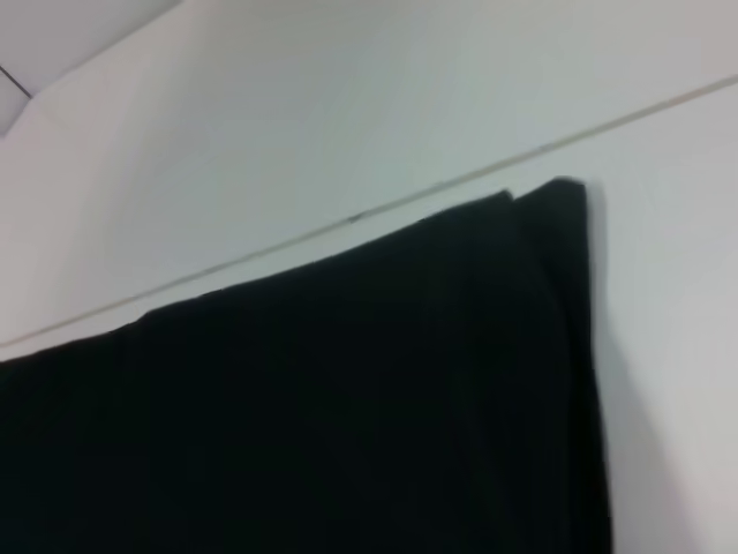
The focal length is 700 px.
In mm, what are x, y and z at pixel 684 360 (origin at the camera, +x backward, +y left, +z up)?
(-252, -110, -29)

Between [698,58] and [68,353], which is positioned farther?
[68,353]

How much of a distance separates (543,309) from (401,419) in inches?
2.95

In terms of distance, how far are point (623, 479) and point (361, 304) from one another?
159mm

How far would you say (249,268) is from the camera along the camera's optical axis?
1.460ft

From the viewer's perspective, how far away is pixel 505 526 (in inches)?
9.51

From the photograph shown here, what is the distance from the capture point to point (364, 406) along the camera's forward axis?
311 millimetres

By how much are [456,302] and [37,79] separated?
987mm

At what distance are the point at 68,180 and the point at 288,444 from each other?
1.782ft

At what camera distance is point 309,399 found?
333mm

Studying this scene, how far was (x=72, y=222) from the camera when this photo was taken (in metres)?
0.665

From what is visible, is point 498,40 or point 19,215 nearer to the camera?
point 498,40

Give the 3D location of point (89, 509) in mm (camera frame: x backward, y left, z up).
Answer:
(-374, 152, -122)

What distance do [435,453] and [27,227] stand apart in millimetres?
602

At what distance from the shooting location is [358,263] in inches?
14.96

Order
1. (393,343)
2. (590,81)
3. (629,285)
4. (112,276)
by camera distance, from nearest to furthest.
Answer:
(629,285), (393,343), (590,81), (112,276)

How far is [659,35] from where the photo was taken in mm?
373

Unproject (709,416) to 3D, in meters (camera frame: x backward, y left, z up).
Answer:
(-0.235, -0.111, -0.046)

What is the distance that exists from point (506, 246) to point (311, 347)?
0.111 metres

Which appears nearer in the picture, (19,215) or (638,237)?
(638,237)

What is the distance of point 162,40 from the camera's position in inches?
35.65

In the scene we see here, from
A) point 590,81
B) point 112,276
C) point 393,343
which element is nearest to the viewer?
point 393,343

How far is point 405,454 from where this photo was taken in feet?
0.929
